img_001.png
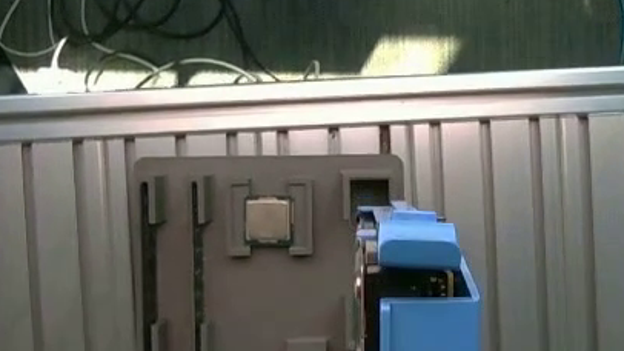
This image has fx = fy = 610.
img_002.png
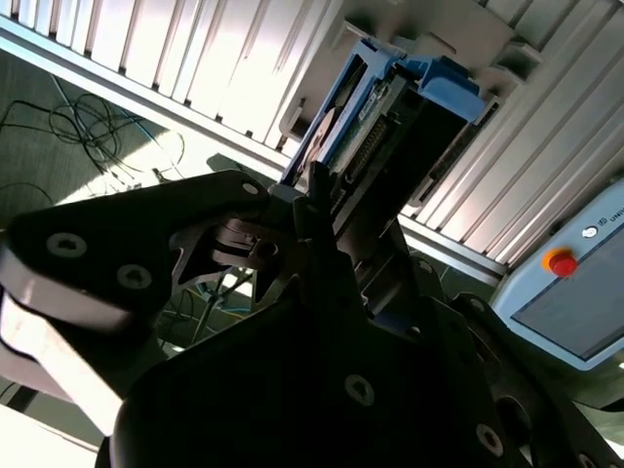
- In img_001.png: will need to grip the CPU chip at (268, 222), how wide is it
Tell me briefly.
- Approximately 34 mm.
